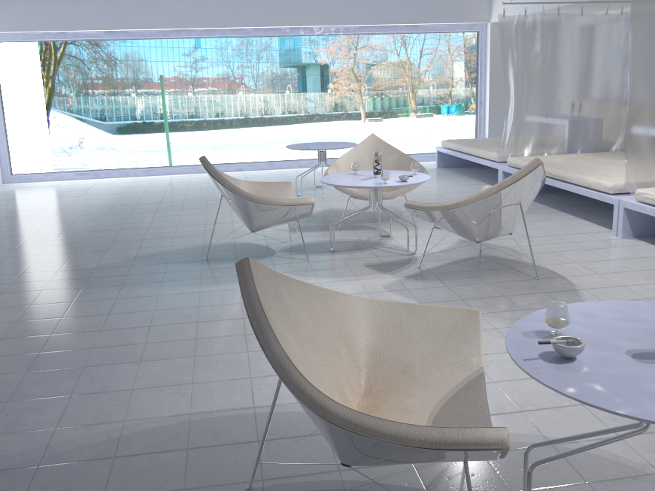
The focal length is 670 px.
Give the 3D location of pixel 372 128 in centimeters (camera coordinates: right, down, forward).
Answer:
(78, -202, 1152)

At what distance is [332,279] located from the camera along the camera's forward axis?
4310 mm

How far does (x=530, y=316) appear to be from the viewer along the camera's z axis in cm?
203

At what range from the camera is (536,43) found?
694 centimetres

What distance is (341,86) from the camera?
11266mm

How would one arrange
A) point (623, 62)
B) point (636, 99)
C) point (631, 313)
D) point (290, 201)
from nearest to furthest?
point (631, 313) < point (290, 201) < point (636, 99) < point (623, 62)

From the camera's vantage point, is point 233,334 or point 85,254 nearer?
point 233,334

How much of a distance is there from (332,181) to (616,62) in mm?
4125

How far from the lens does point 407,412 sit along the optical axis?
2.02m

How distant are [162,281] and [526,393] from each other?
2.56 m

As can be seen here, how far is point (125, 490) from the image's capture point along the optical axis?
2145 mm

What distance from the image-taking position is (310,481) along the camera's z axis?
85.0 inches

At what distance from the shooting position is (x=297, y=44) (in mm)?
10987

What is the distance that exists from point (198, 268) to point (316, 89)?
7.17 m

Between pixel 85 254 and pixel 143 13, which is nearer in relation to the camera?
pixel 85 254

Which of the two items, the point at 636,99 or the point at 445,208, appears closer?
the point at 445,208

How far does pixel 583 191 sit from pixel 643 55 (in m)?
1.20

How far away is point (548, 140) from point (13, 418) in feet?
20.2

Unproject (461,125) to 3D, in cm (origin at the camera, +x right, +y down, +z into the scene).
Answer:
(237, -212, 1177)

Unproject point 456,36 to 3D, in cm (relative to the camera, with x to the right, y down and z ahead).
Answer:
(222, -360, 1138)

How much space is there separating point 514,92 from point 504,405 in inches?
201

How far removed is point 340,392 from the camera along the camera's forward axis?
2.05m

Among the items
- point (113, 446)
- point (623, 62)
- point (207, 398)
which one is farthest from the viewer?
point (623, 62)
